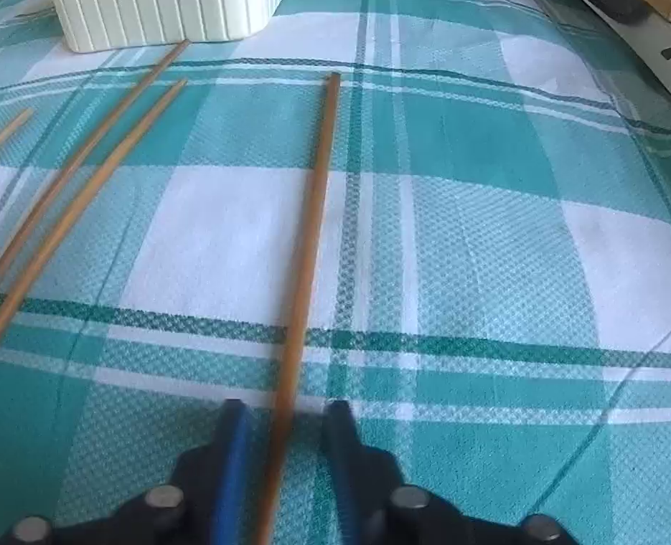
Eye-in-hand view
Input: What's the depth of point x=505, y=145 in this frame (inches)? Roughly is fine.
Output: 8 in
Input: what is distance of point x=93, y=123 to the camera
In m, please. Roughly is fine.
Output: 0.21 m
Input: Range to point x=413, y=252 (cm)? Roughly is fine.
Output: 16 cm
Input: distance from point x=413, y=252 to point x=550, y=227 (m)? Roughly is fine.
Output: 0.07 m
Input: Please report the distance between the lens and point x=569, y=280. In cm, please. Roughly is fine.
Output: 16 cm
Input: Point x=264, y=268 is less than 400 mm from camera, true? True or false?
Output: True
